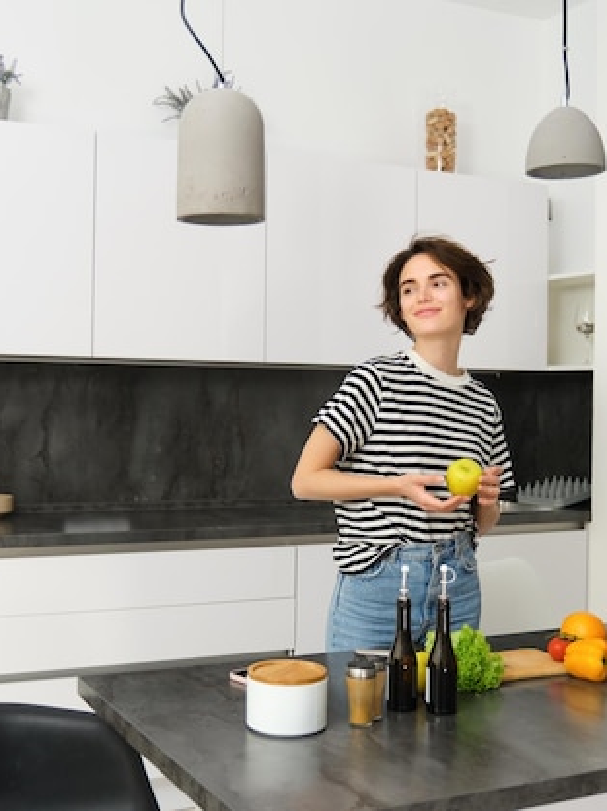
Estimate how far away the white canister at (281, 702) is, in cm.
156.8
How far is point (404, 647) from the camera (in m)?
1.711
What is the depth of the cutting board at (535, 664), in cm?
192.8
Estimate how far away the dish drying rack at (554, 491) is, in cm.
410.7
